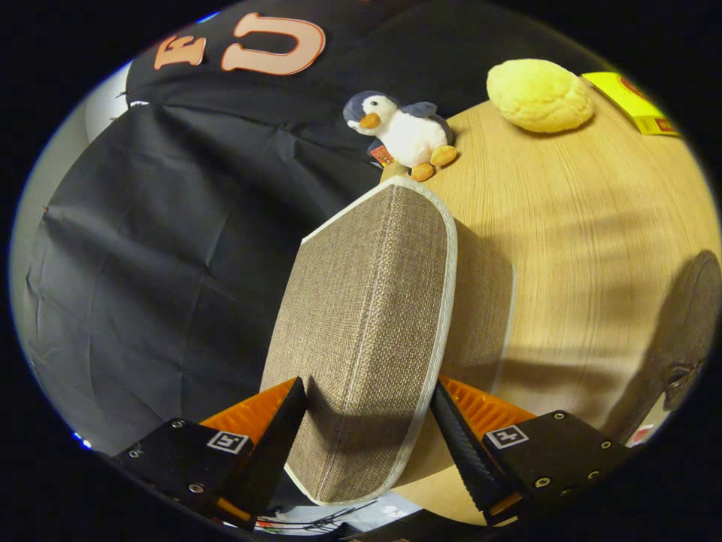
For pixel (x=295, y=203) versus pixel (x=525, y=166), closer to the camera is pixel (x=525, y=166).
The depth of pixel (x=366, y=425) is 10.0 cm.
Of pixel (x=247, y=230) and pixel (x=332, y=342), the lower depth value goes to pixel (x=332, y=342).
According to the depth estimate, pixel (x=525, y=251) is 23.0 cm from the camera.
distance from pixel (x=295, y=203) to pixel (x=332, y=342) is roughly 75.2 cm
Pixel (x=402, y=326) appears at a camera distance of 11.9 cm.
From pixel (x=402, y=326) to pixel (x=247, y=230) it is 71.4 cm.
